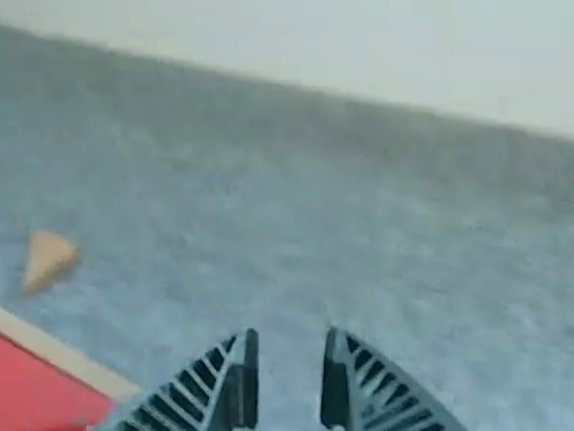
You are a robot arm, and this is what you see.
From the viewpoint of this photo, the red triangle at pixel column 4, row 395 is 22 centimetres away.
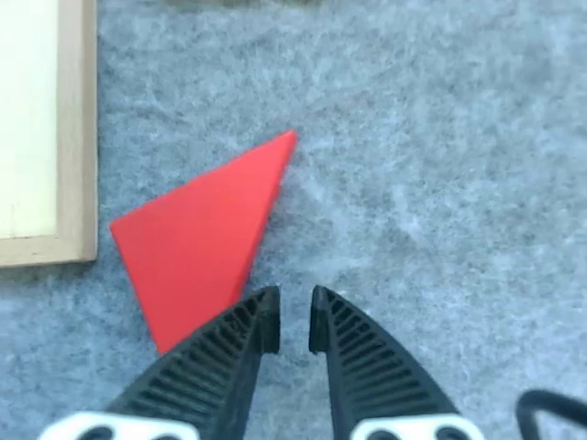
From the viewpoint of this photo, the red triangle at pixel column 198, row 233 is 14 centimetres away.
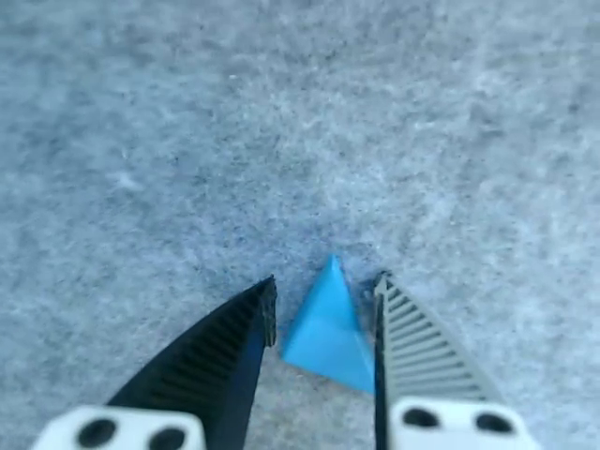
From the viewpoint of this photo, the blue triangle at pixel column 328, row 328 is 13 centimetres away.
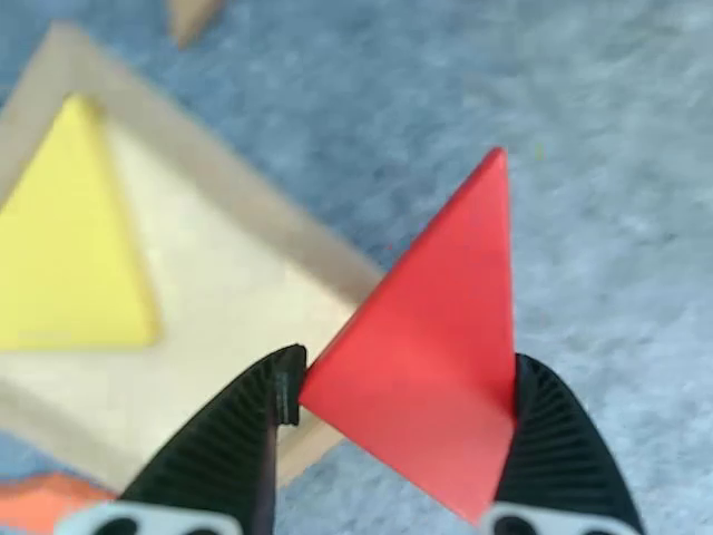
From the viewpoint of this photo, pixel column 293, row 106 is 12 centimetres away.
